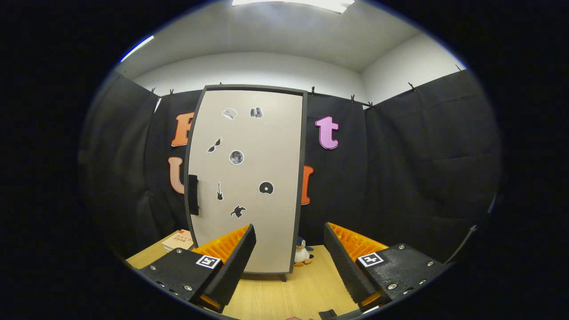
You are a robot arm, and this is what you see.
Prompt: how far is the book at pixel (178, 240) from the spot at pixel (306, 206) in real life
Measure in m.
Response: 0.825 m

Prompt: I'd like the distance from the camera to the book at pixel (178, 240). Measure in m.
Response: 0.491 m

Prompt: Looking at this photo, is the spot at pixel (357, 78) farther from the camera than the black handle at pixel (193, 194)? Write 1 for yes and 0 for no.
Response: 1

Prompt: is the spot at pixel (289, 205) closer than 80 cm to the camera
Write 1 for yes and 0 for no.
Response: 1

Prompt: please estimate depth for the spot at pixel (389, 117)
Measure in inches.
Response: 33.4 in

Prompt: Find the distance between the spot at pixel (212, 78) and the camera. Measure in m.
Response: 1.122 m

